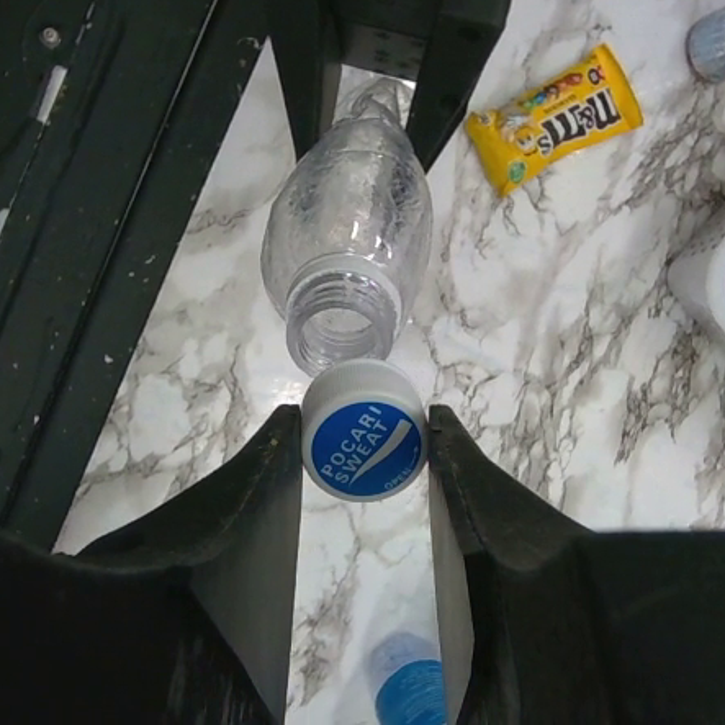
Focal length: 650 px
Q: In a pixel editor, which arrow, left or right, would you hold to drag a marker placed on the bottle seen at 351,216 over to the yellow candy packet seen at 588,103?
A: Right.
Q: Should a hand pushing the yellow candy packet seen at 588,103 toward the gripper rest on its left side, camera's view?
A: No.
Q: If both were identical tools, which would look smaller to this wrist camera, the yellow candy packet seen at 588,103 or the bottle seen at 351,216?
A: The yellow candy packet.
